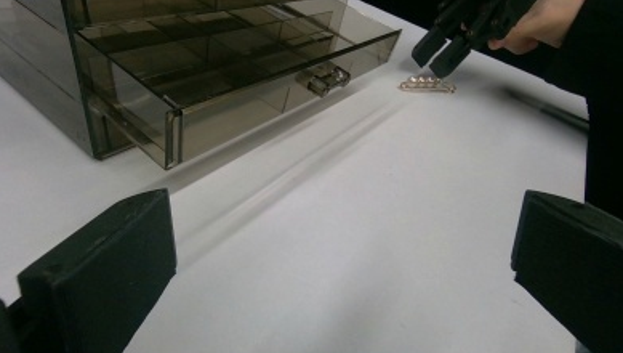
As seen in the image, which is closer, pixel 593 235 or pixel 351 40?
pixel 593 235

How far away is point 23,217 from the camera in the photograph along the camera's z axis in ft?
0.514

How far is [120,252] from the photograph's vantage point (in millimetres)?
63

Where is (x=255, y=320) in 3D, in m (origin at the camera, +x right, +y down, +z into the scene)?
(-0.024, 0.060, 0.145)

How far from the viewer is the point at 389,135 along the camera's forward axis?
11.22 inches

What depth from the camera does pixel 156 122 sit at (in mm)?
146

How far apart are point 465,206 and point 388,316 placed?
4.44 inches

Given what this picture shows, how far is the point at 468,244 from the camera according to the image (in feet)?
0.685

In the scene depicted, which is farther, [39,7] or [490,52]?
[490,52]

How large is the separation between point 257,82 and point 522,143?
281mm

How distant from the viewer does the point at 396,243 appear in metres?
0.197

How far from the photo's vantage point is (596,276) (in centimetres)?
6.8

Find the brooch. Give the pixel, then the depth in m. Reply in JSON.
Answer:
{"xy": [428, 82], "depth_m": 0.376}

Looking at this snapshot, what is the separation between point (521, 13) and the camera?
0.320 meters

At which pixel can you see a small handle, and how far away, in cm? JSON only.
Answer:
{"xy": [330, 76], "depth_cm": 21.8}

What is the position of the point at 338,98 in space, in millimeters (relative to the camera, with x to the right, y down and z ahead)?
(25, -70, 314)

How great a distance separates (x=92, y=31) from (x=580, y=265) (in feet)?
0.632

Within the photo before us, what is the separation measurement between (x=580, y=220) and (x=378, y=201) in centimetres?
15.0

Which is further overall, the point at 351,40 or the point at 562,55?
the point at 562,55
